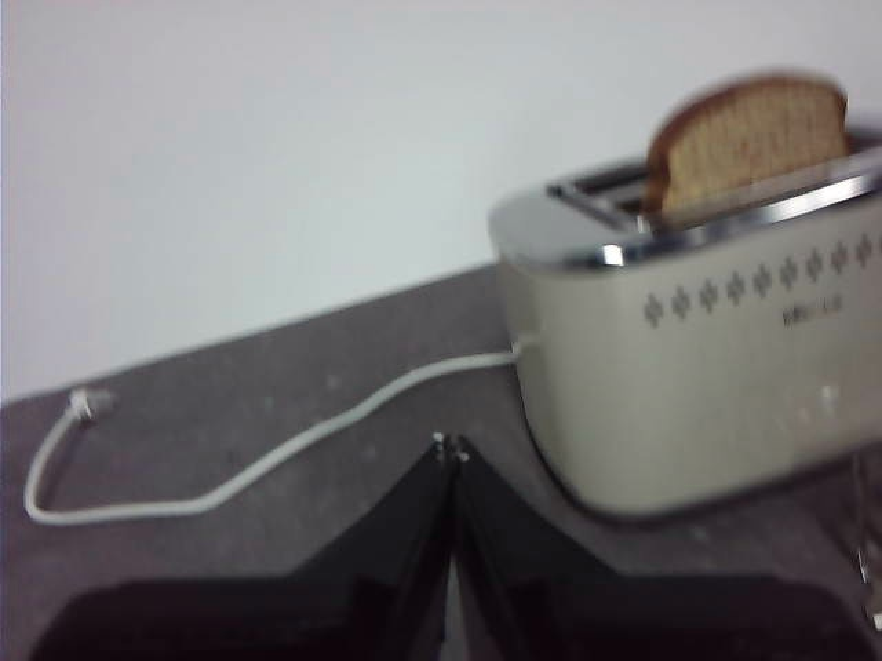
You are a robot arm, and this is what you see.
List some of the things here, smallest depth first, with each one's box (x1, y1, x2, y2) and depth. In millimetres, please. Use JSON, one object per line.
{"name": "bread slice", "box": [642, 74, 849, 213], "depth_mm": 302}
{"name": "cream toaster", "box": [489, 132, 882, 518], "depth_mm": 305}

